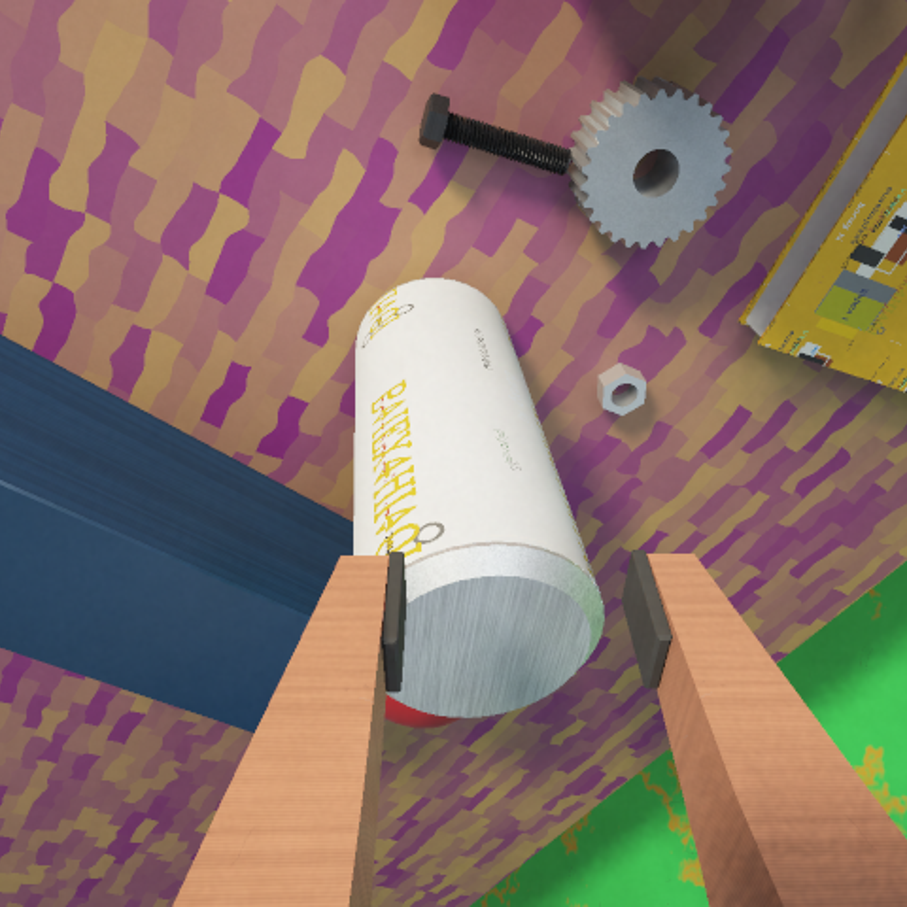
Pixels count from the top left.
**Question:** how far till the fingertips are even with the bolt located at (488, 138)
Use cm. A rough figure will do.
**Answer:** 14 centimeters

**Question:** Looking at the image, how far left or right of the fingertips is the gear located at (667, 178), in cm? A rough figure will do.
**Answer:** Right 6 centimeters

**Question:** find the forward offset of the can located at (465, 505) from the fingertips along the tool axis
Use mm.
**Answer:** 35 millimeters

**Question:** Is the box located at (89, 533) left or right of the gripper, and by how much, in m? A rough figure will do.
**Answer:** Left 0.12 meters

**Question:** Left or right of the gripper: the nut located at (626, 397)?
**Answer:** Right

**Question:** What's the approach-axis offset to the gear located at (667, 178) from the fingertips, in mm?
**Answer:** 145 millimeters

